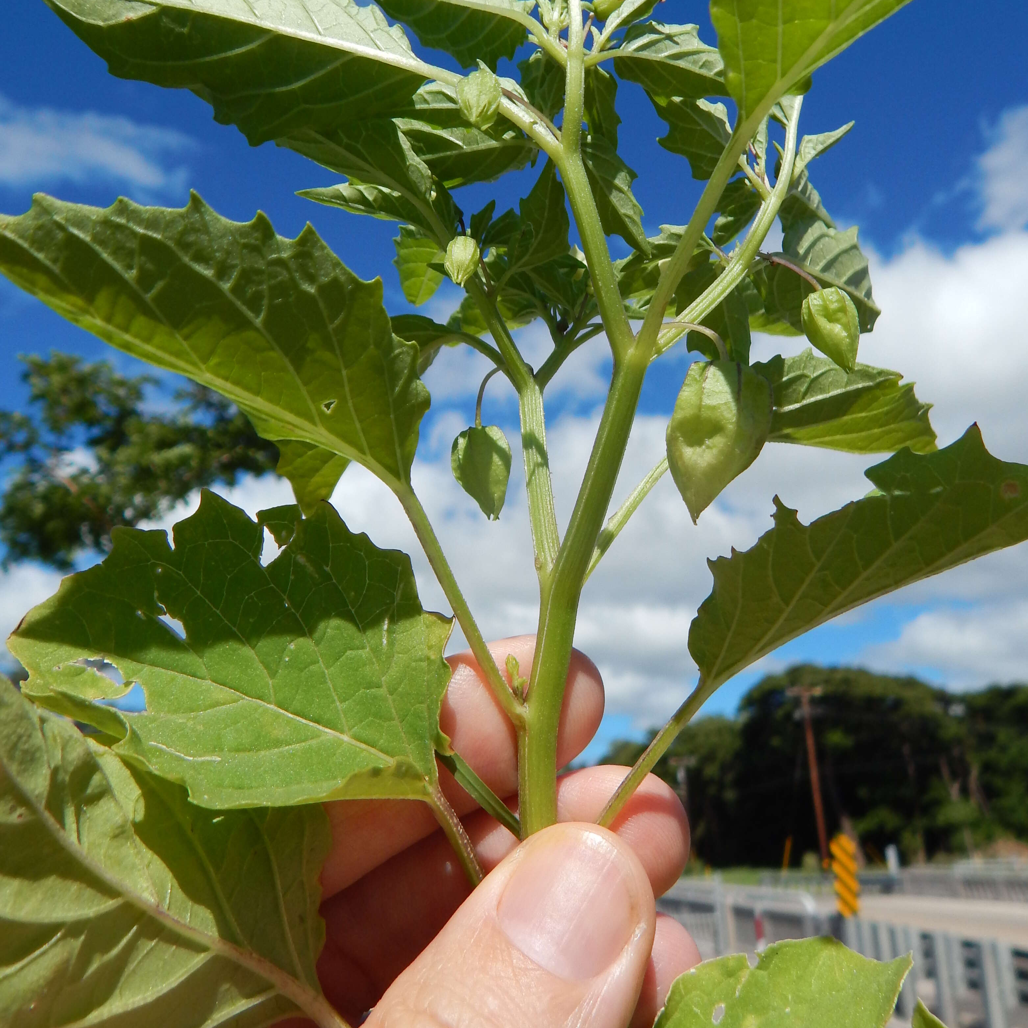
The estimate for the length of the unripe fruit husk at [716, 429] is two centimetres.
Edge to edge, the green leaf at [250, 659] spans four centimetres.
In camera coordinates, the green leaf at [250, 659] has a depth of sixteen centimetres.
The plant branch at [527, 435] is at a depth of eighteen centimetres.
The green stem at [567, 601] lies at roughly sixteen centimetres from the camera.
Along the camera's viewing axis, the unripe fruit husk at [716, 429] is fifteen centimetres out.
